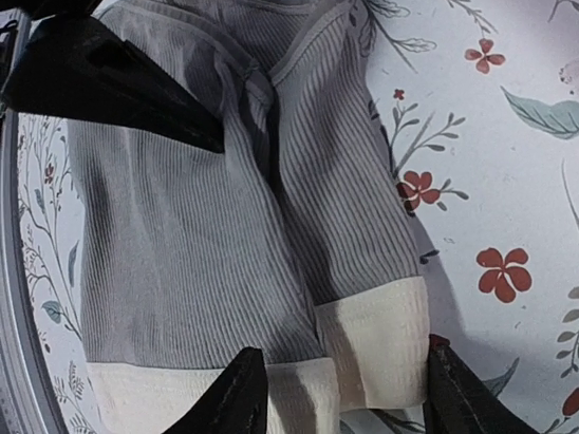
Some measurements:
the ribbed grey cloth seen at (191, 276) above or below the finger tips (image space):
Above.
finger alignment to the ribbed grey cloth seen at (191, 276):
Left: 0.054m, then up: 0.006m.
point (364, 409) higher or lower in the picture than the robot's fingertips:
Lower.
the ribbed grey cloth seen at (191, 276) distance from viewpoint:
0.117m.
